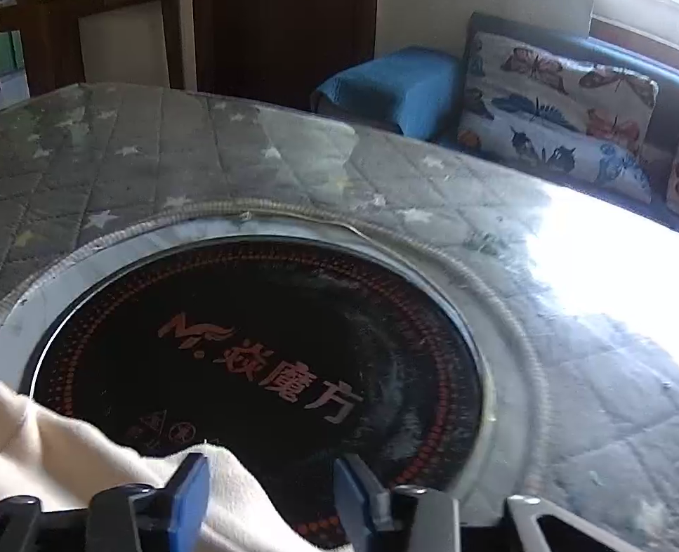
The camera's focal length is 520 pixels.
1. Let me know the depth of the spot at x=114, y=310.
28.1 cm.
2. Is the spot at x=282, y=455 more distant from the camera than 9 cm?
Yes.
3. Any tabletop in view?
Yes.
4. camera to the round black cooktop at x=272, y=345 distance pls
26.8 cm.
